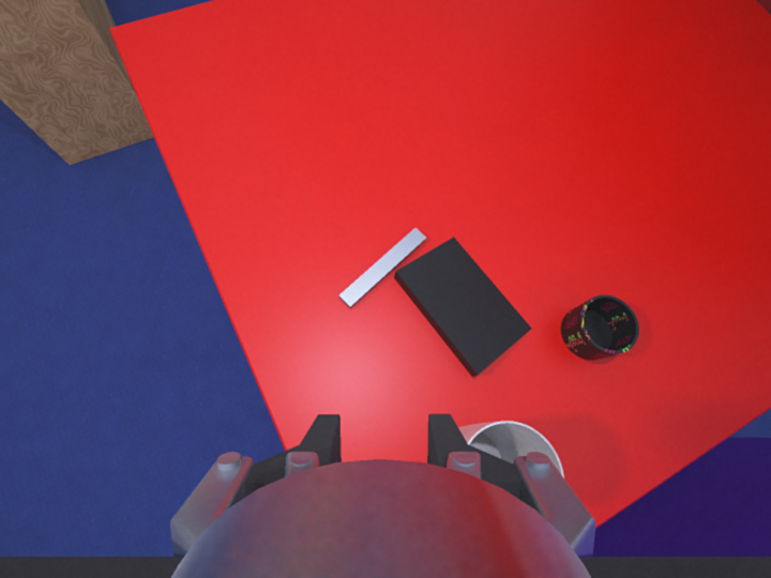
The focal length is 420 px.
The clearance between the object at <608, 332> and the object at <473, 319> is 3.1cm.
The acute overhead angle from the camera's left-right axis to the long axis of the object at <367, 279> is 45°.
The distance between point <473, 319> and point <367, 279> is 11.6cm.
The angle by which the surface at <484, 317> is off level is 13°.
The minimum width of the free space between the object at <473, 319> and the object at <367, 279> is 0.7cm.
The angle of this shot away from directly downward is 19°.
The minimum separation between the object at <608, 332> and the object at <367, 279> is 16.9cm.
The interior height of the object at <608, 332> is 3.9cm.
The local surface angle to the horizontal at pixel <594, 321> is 0°.
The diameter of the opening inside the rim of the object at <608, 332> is 5.3cm.
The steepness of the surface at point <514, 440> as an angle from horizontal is 89°.
